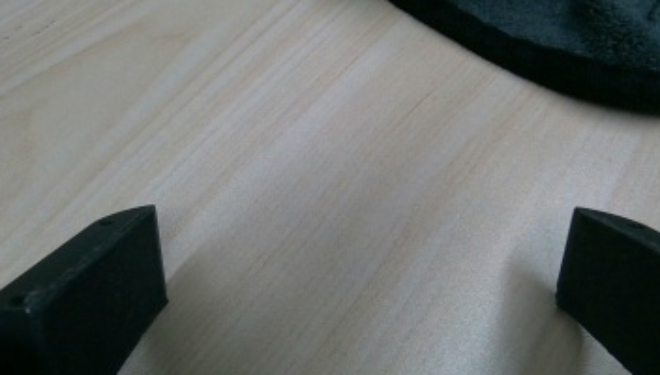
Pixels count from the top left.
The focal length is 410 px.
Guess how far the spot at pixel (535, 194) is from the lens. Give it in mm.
111 millimetres
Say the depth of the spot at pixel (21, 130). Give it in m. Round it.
0.12 metres
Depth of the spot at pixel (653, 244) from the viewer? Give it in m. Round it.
0.07 metres
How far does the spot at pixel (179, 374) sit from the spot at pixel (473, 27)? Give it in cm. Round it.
13 centimetres
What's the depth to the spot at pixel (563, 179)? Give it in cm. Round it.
11 centimetres
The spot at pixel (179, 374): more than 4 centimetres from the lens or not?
yes
